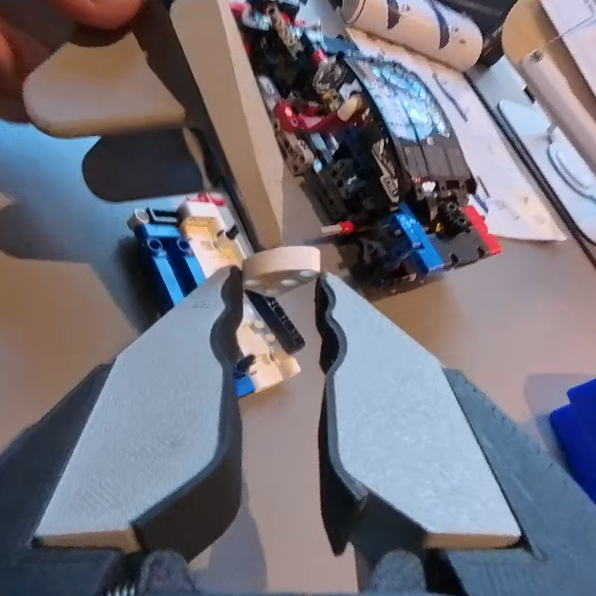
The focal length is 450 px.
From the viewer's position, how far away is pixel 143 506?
0.211 ft

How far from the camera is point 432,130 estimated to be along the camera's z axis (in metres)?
0.283

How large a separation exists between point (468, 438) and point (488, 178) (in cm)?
43.9

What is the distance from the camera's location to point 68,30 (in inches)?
5.54

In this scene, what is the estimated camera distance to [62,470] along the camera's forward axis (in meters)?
0.069

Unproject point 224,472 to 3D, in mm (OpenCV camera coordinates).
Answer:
(-12, 28, 72)

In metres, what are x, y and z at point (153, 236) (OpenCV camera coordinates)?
(-0.065, -0.027, 0.199)

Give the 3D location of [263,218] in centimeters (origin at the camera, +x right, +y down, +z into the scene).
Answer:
(-1.0, -2.2, 12.5)

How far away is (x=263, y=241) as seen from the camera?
126 millimetres

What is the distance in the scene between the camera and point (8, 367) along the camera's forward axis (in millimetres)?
156

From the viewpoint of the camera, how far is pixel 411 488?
69mm

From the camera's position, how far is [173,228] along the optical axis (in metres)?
0.208

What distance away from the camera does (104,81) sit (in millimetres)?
123
